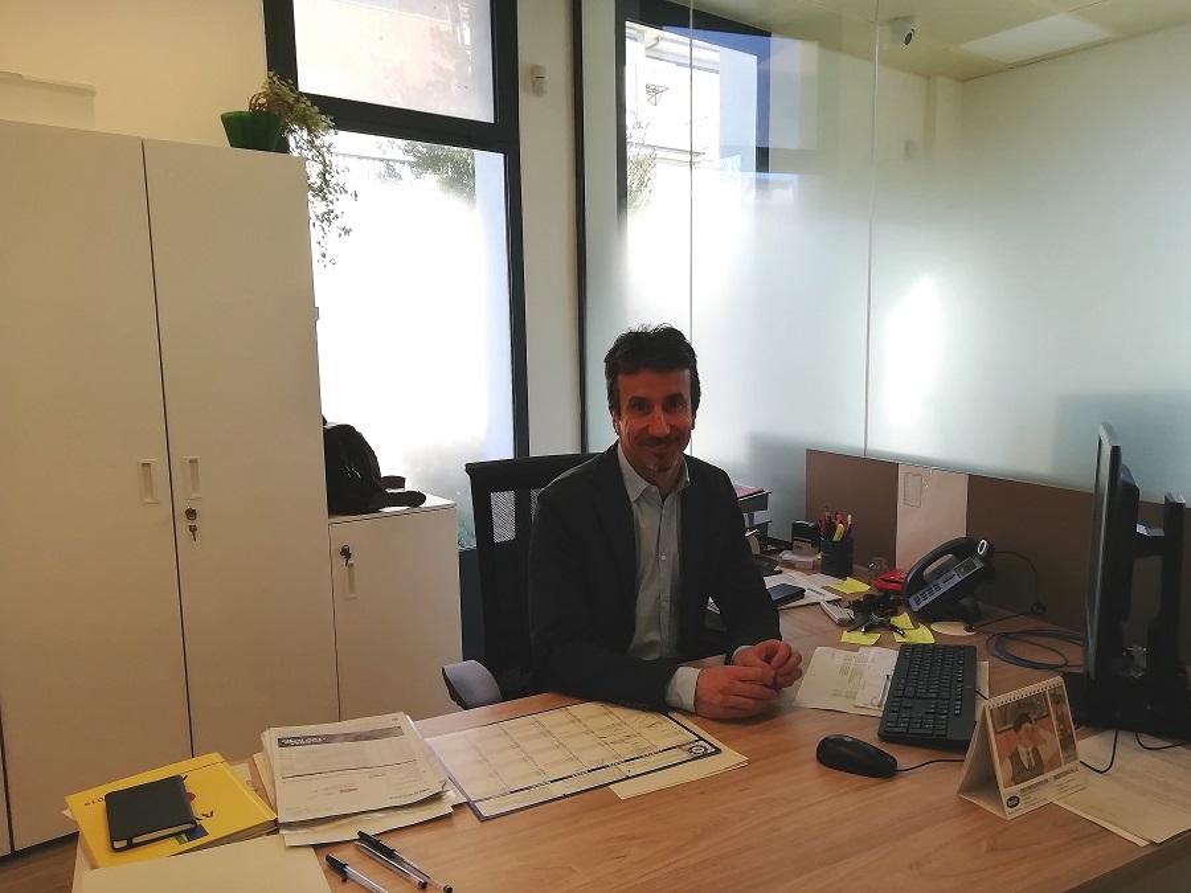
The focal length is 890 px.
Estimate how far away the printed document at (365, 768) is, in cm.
133.8
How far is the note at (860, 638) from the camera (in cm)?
190.3
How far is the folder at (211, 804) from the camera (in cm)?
121.8
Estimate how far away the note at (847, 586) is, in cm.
225.1
